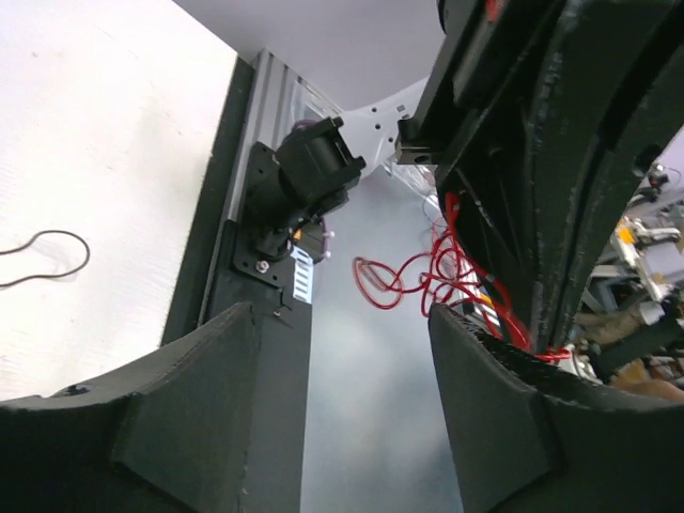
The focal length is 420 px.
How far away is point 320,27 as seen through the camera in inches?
25.21

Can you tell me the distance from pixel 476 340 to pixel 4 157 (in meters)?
0.394

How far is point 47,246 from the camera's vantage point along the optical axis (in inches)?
12.99

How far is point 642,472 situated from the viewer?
4.4 centimetres

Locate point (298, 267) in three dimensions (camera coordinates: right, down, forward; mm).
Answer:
(-58, 6, 526)

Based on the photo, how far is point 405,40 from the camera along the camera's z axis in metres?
0.659

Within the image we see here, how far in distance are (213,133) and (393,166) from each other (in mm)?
397

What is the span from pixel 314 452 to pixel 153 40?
0.510 meters

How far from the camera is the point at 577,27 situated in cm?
9.7

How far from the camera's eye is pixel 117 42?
1.498 feet

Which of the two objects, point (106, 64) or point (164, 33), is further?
point (164, 33)

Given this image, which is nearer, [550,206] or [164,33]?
[550,206]

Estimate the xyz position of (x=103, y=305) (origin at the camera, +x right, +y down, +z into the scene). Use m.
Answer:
(-0.200, 0.035, 0.344)

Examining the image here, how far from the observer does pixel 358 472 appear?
1.543 ft

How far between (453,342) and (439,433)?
561mm

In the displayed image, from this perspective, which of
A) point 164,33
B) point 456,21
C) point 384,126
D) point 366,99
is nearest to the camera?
point 456,21

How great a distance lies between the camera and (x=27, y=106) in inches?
14.16
